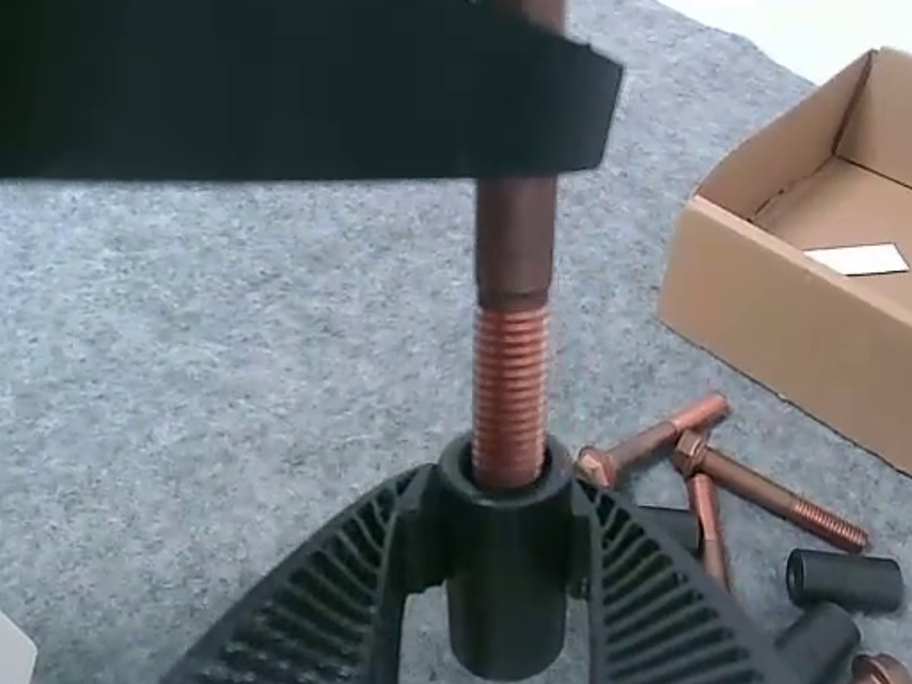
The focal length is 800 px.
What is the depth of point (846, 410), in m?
0.313
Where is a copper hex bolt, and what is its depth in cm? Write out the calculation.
Position in the image: (693, 456)
Endpoints: (676, 446), (860, 552)
Apparent span = √((860 − 676)² + (552 − 446)²) = 212 px
Actual span ≈ 7.5 cm
Distance from the camera = focal length × actual span / apparent span = 800 × 7.5 / 212 = 28.3 cm
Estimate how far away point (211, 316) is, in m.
0.343
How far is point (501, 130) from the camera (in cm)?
7.7
